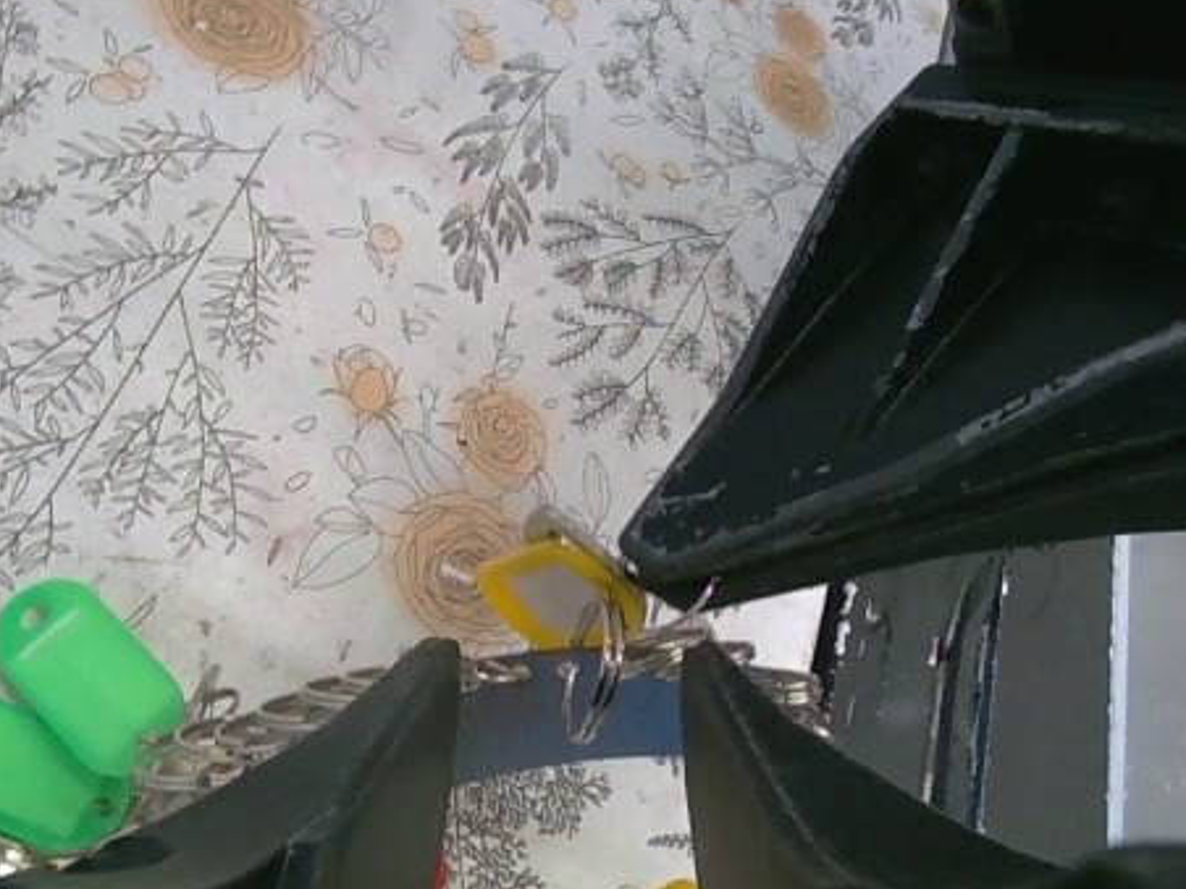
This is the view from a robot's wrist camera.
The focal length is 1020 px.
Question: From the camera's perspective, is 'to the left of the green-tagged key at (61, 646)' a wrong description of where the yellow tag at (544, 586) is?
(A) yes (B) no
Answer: A

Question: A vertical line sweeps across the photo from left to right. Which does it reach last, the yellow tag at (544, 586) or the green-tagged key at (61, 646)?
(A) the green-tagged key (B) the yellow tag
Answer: B

